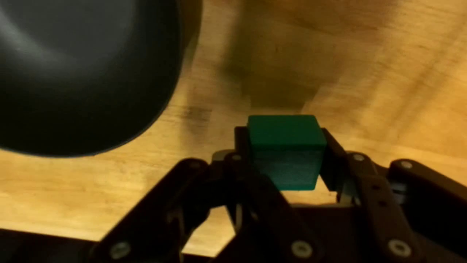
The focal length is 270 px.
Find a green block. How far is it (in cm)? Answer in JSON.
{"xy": [286, 157], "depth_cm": 14.5}
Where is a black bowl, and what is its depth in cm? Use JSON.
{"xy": [84, 98], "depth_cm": 19.1}
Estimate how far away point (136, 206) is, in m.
0.092
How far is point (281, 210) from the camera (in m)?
0.083
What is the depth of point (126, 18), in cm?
17.7
